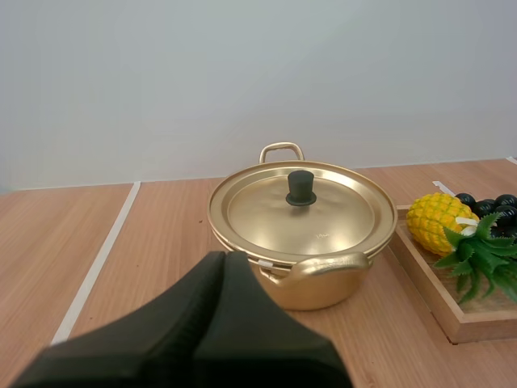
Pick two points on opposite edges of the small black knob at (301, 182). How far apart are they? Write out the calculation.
Actual span ≈ 3.1 cm
Edge pixels: (301, 170), (301, 205)
Span in the image = 205 - 170 = 35 px
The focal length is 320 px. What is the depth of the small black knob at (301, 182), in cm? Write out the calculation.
Depth = focal length × actual span / span in the image = 320 × 3.1 / 35 = 28.3 cm
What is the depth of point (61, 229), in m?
0.386
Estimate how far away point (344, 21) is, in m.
0.397
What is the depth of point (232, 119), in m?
0.451
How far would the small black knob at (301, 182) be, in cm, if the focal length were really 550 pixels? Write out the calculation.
Depth = focal length × actual span / span in the image = 550 × 3.1 / 35 = 48.7 cm
